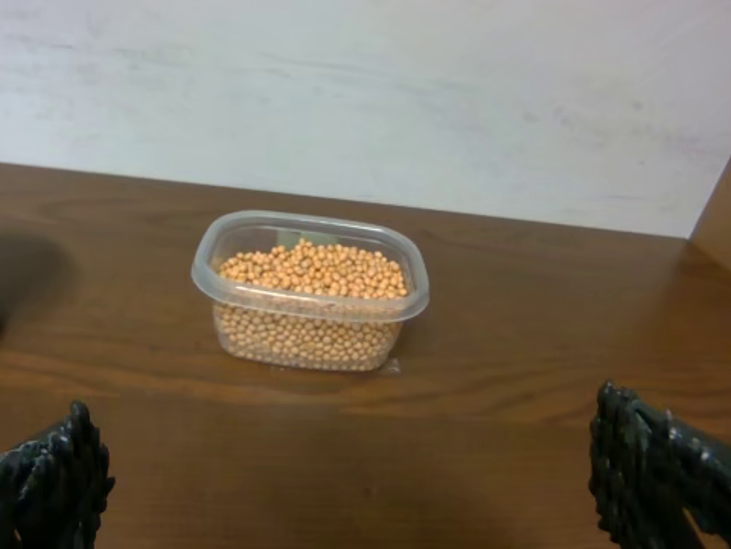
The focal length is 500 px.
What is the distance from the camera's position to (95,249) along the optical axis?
43.2 centimetres

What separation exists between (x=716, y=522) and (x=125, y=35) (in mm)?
597

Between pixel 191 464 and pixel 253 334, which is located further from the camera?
pixel 253 334

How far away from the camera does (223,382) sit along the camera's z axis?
1.065ft

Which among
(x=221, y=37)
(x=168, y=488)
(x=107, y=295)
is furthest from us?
(x=221, y=37)

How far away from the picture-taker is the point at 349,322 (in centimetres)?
31.4

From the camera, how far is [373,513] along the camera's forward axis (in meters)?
0.27

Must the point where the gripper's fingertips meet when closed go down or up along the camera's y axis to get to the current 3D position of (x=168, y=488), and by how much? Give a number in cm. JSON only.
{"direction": "down", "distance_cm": 7.9}

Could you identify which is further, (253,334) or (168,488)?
(253,334)

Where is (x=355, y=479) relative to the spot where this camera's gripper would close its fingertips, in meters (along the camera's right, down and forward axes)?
(0.000, 0.082, 0.186)

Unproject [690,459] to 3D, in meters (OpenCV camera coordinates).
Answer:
(0.044, 0.025, 0.070)

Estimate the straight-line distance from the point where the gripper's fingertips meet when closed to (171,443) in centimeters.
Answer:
22.2

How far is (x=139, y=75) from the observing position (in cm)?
52.1

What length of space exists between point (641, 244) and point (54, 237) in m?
0.68

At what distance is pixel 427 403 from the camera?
0.34m

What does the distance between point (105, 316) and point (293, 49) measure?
0.34m

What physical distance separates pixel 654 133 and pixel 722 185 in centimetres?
13.5

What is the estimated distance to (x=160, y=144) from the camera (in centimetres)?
56.1

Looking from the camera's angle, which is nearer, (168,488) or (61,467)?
(61,467)

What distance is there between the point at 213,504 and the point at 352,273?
0.577 ft

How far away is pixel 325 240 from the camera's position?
0.39m

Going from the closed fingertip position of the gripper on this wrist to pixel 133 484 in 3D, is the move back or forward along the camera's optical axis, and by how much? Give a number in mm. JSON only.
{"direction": "forward", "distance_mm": 158}

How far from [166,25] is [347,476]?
47.6 cm

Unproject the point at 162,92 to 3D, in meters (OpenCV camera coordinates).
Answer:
(-0.226, -0.202, 0.532)

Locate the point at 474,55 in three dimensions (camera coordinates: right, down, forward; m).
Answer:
(0.120, -0.243, 0.555)

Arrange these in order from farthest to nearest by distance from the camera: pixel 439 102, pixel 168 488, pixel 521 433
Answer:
pixel 439 102 → pixel 521 433 → pixel 168 488

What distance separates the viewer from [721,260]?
0.66 metres
